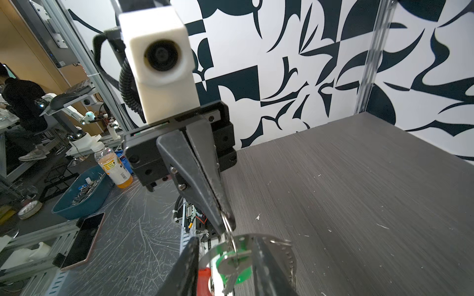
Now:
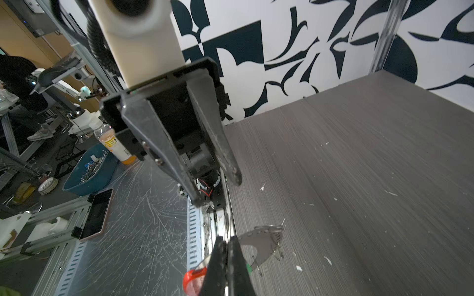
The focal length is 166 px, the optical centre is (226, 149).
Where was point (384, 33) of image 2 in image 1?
[363, 82]
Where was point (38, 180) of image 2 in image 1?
[20, 203]
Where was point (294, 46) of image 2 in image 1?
[286, 87]
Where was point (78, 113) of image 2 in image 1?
[78, 136]
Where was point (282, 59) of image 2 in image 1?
[276, 98]
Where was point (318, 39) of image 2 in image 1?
[307, 83]
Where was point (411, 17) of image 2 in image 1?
[384, 71]
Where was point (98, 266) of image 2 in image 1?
out of view
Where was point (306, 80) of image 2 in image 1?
[298, 117]
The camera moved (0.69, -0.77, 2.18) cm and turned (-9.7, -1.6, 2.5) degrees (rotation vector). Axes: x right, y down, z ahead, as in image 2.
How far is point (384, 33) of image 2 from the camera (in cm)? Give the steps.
Same point in image 1: (363, 82)
Lens distortion: small, but non-square pixels can throw off triangulation
Estimated depth ≈ 63.1 cm
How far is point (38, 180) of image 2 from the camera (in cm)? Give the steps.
Same point in image 1: (20, 203)
Lens distortion: small
Without the rotation = (20, 203) rotated by (9.7, 1.6, -2.5) degrees = (41, 180)
Shift in x = 41 - 38 = 3 px, too small to triangulate
Estimated depth ≈ 225.8 cm
